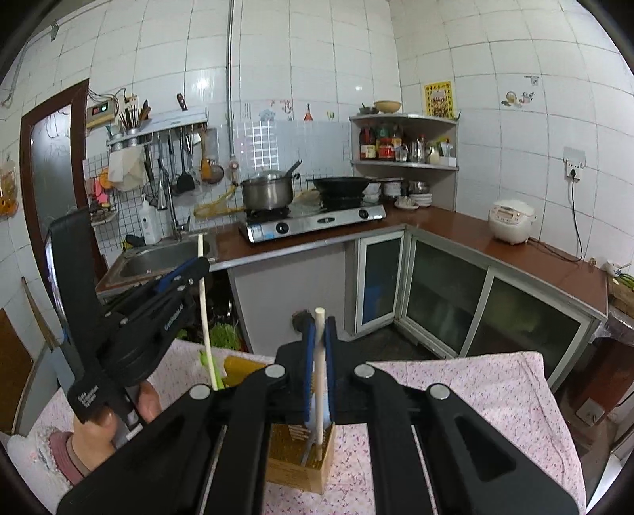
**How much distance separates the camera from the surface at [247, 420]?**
approx. 5 cm

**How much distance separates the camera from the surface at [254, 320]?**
approx. 109 cm

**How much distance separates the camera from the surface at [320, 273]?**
approx. 120 cm

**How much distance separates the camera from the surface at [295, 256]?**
approx. 109 cm

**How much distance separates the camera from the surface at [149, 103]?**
approx. 92 cm

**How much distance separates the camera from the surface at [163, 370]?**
approx. 39 cm

